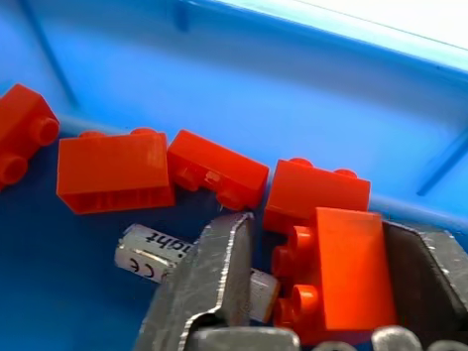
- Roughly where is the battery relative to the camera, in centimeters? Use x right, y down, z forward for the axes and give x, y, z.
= -4.0, 1.0, 11.2
